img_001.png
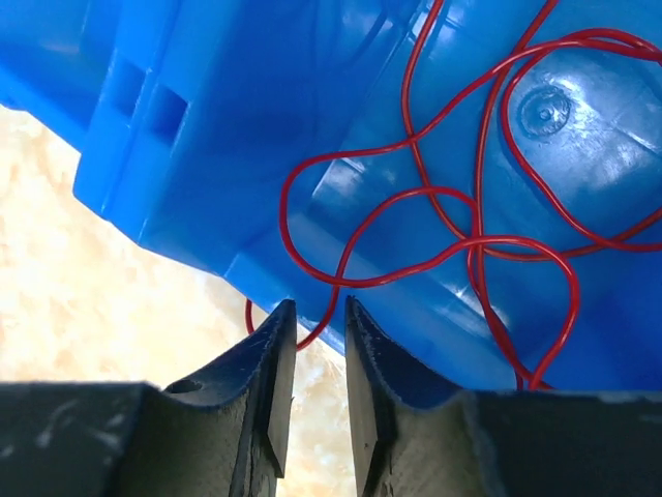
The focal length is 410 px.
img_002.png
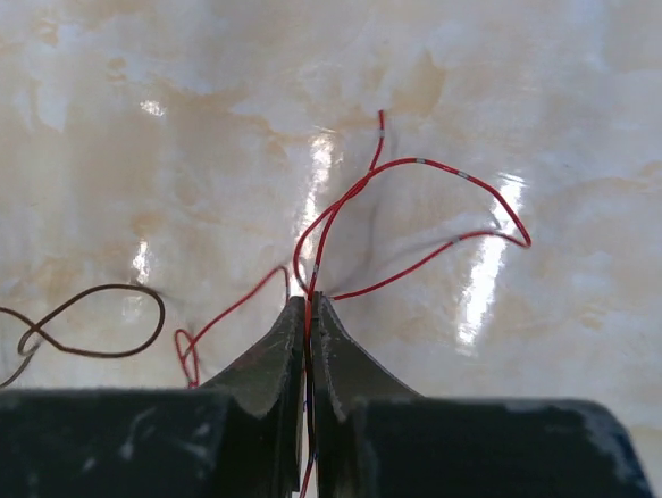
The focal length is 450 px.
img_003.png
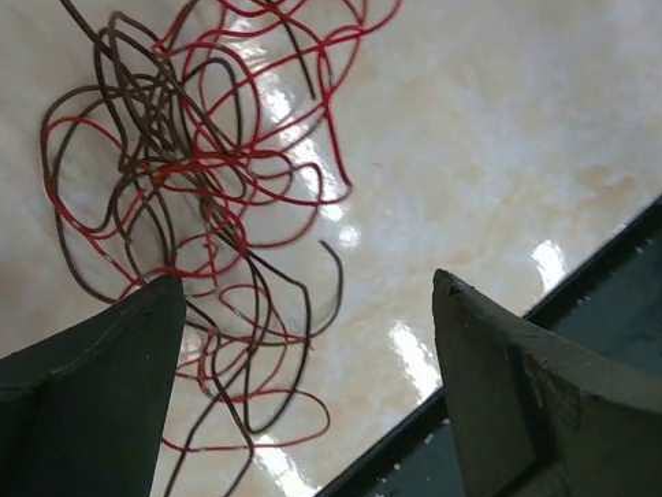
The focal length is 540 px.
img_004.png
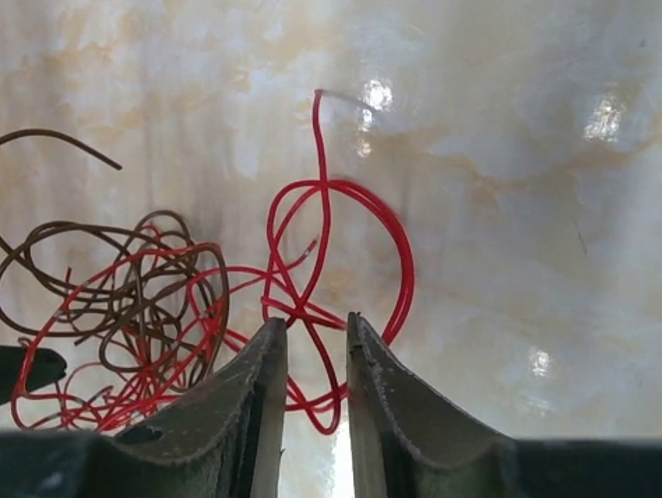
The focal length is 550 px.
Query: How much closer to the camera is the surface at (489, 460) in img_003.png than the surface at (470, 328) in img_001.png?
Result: 82 millimetres
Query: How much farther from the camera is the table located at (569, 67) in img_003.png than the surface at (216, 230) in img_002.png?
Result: 122 millimetres
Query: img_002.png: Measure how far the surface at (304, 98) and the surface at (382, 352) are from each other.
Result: 96 millimetres
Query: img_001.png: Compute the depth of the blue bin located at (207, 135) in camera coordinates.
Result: 92 millimetres
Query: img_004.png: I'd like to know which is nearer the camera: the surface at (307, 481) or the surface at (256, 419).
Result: The surface at (256, 419)
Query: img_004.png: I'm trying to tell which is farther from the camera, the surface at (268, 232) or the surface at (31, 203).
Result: The surface at (31, 203)
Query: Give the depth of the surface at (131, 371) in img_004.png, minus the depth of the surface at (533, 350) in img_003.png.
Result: 174 millimetres
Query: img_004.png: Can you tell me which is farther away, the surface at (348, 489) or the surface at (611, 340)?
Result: The surface at (348, 489)
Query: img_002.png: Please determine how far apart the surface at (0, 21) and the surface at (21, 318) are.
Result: 117 millimetres
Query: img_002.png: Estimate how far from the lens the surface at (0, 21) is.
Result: 157 millimetres
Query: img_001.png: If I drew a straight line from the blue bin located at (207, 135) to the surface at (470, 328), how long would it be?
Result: 146 millimetres
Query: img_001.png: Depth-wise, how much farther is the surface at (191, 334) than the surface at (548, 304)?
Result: 80 millimetres
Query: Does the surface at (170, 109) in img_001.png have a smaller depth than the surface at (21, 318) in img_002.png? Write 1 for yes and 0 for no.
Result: 1
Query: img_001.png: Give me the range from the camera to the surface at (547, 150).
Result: 156 millimetres
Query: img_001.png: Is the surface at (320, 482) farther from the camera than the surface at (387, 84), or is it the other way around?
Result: The surface at (320, 482)
